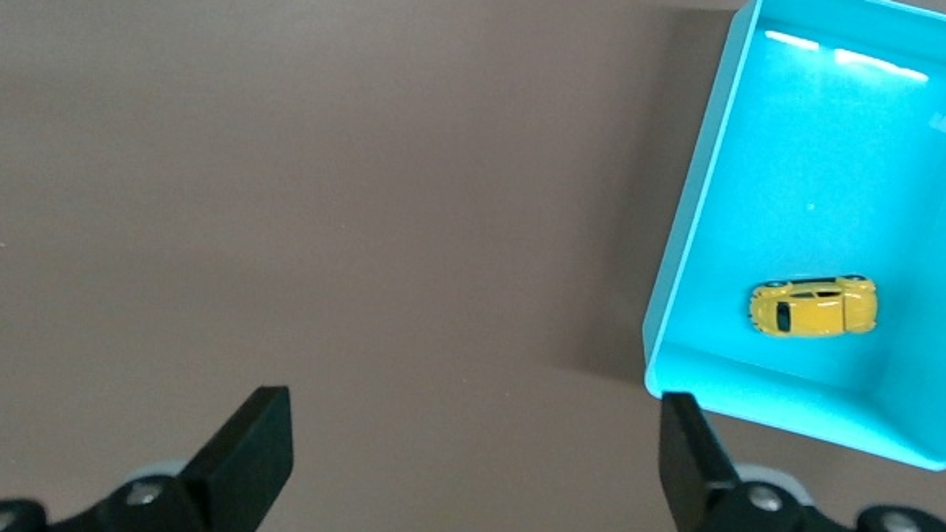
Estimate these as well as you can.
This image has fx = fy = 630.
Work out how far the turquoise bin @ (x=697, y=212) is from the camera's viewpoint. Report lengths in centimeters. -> 46.0 cm
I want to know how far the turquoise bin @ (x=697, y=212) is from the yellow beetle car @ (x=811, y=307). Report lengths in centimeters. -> 15.7 cm
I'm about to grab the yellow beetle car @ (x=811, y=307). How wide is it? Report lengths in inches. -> 1.8 in
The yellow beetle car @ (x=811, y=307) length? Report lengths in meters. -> 0.103 m
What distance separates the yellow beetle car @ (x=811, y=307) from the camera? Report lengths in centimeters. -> 52.6 cm
